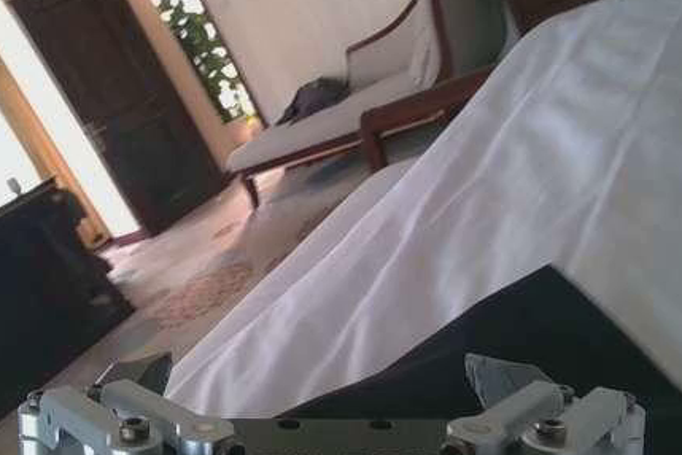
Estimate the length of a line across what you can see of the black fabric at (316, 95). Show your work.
Real size ≈ 44.1 cm
Edges: (283, 111), (343, 83)
Size in the image = √((343 - 283)² + (111 - 83)²) = 66 px
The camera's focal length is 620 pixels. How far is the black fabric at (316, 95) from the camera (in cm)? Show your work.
Distance = focal length · real size / size in the image = 620 · 44.1 / 66 = 414.3 cm
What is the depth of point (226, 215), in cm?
432.6
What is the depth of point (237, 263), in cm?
316.6
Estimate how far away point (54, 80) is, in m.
4.529
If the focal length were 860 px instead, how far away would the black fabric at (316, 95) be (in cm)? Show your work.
Distance = focal length · real size / size in the image = 860 · 44.1 / 66 = 574.6 cm
